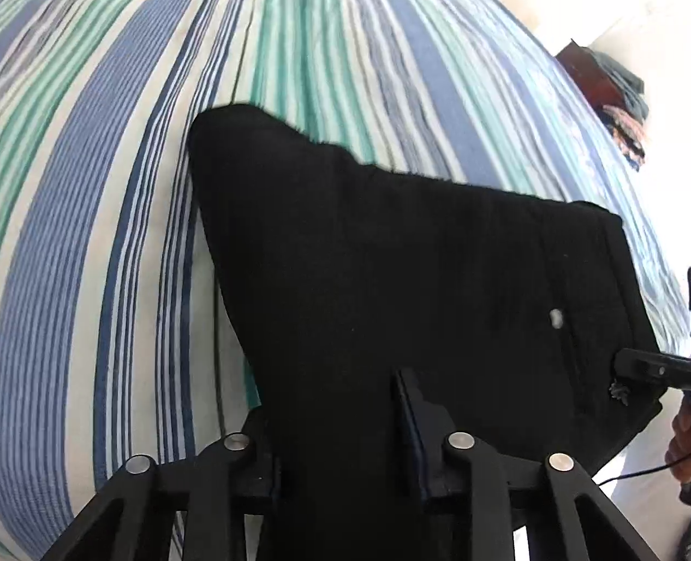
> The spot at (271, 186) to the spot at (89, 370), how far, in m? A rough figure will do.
0.12 m.
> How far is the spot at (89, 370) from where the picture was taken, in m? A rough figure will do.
0.12 m.
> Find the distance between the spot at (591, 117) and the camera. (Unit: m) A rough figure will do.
0.64 m.
